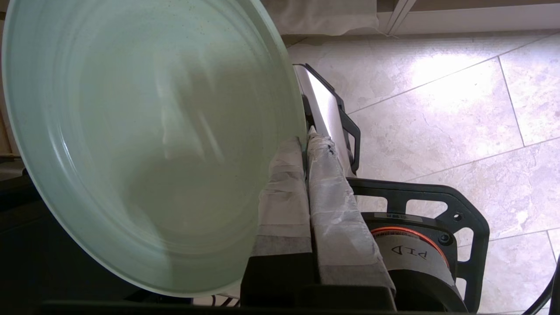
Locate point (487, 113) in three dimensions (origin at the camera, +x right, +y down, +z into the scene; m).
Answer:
(0.705, -0.155, 0.958)

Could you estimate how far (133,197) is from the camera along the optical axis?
0.200 meters

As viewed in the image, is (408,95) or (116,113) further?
(408,95)

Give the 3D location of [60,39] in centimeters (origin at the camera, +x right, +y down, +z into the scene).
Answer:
(-12.9, -6.9, 16.3)

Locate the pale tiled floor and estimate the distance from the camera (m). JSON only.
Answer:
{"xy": [437, 100], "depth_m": 1.007}

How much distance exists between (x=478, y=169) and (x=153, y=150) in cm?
114.0

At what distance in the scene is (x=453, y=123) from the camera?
1.004m

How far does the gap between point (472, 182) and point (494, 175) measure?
73 mm

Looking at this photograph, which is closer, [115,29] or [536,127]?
[115,29]

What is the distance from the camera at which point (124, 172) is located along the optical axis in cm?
19.8

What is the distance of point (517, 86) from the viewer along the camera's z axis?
0.912 m

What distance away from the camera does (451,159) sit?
1034 mm

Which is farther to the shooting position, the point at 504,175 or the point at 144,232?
the point at 504,175

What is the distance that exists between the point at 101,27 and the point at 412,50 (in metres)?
1.060

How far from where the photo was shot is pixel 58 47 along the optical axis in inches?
6.51

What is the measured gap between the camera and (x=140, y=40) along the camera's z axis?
0.168 meters

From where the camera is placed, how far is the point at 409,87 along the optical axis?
3.410ft

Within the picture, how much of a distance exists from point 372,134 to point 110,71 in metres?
1.074
